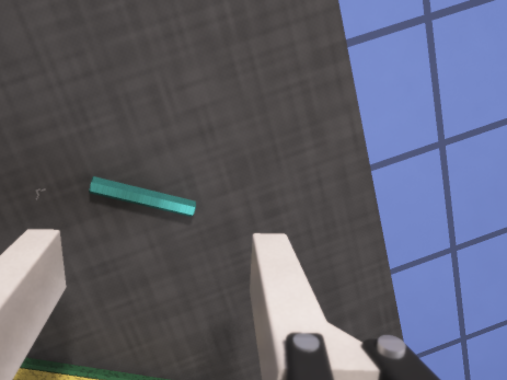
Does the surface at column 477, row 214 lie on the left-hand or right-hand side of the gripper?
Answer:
Right
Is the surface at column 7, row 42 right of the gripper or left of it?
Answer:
Left
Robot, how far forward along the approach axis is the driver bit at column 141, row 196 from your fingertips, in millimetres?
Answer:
38 millimetres
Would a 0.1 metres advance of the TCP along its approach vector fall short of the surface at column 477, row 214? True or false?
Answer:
False
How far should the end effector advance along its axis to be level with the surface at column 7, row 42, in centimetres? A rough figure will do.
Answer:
4 centimetres
